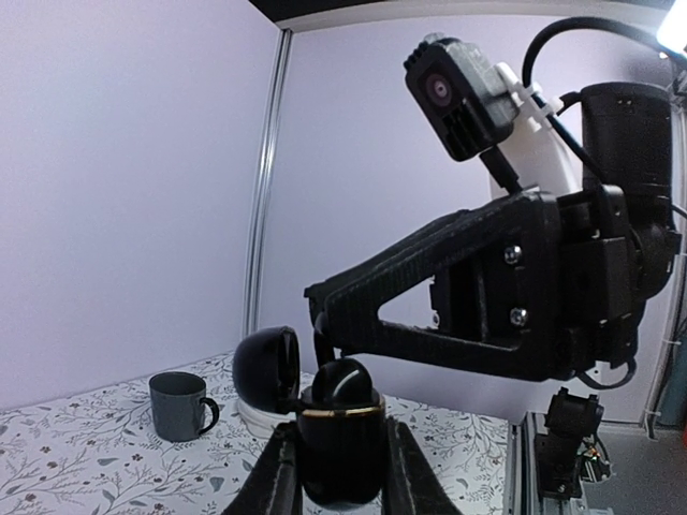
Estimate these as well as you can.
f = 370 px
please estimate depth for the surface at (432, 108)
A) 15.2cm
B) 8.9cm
A

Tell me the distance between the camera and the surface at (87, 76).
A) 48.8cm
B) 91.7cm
A

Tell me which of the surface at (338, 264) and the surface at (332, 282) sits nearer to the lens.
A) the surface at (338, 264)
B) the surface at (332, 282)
B

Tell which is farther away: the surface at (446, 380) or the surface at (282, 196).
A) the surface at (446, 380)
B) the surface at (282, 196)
B

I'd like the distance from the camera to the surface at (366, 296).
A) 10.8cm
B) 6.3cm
A

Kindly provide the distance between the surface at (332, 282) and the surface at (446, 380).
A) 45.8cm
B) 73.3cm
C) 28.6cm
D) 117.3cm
B

